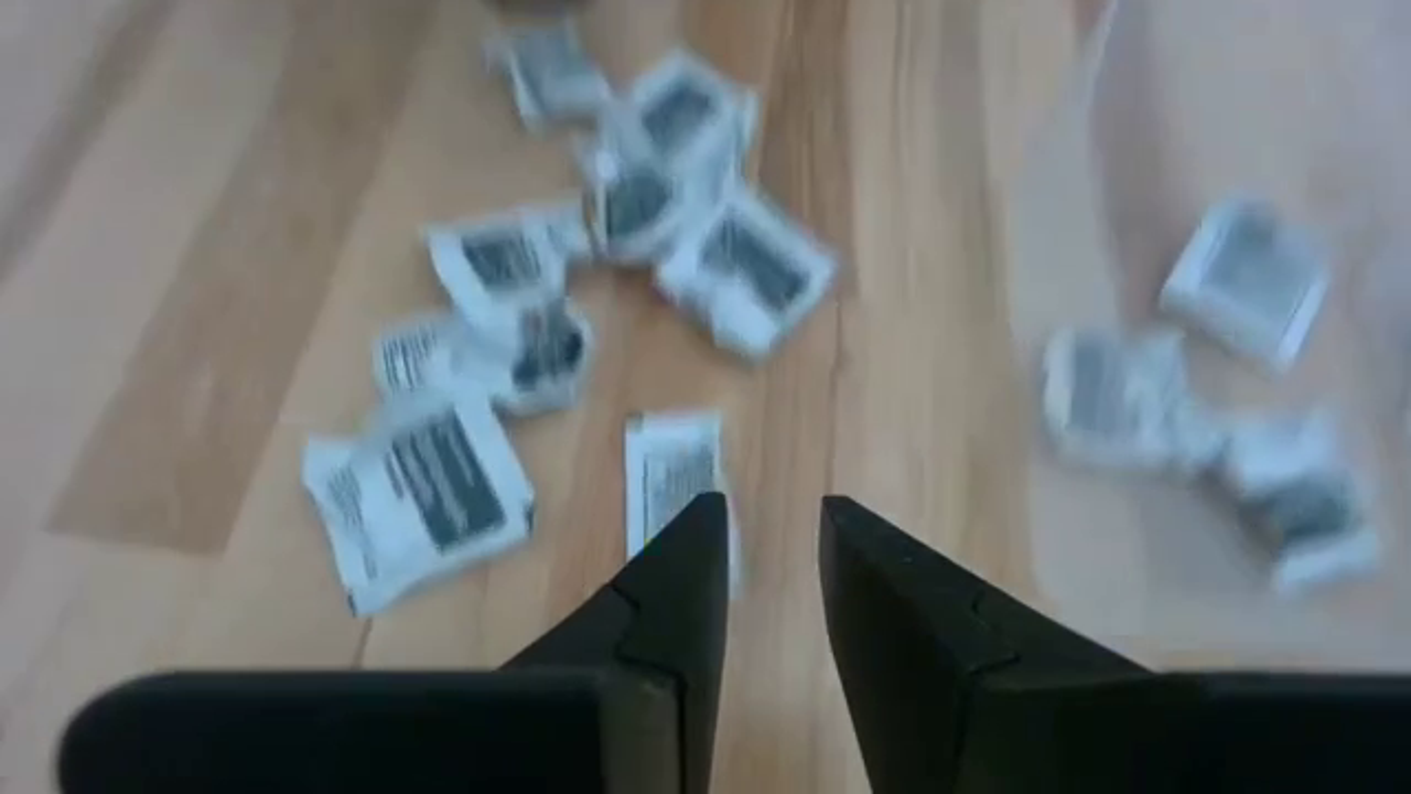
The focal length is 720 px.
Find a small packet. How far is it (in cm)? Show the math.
Location: (746, 272)
Opposite edges: (694, 224), (800, 321)
Size in pixels = √((800 - 694)² + (321 - 224)²) = 144 px
Actual size ≈ 4.9 cm
Distance = focal length × actual size / size in pixels = 720 × 4.9 / 144 = 24.5 cm
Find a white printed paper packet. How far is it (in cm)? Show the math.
Location: (1246, 285)
Opposite edges: (1191, 243), (1315, 319)
Size in pixels = √((1315 - 1191)² + (319 - 243)²) = 145 px
Actual size ≈ 5.1 cm
Distance = focal length × actual size / size in pixels = 720 × 5.1 / 145 = 25.3 cm
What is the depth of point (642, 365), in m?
0.227
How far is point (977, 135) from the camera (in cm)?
28.3
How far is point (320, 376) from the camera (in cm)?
21.3
